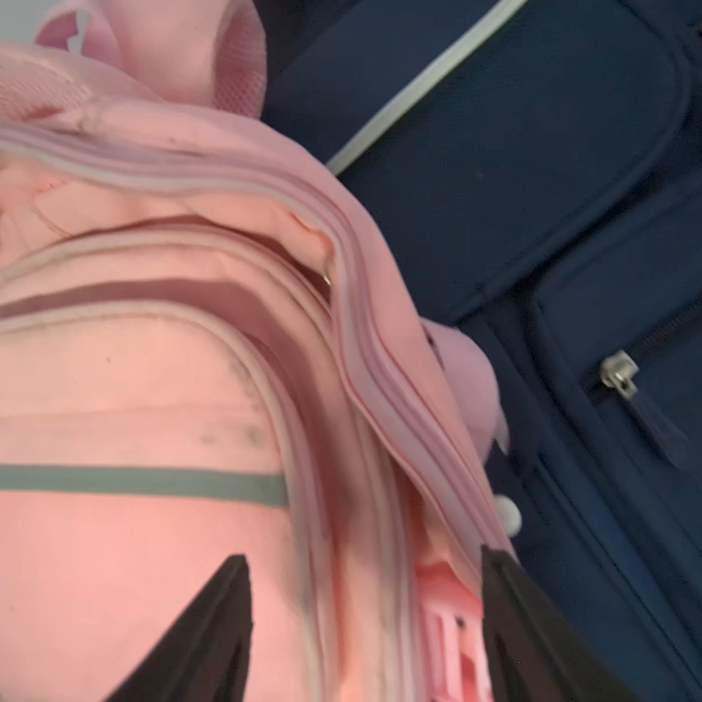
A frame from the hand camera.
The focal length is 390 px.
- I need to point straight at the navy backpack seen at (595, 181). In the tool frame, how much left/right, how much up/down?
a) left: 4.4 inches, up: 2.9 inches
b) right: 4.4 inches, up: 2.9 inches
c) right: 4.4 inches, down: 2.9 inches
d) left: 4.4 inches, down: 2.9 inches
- b)
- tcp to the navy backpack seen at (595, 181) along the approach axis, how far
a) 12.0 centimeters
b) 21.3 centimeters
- a)
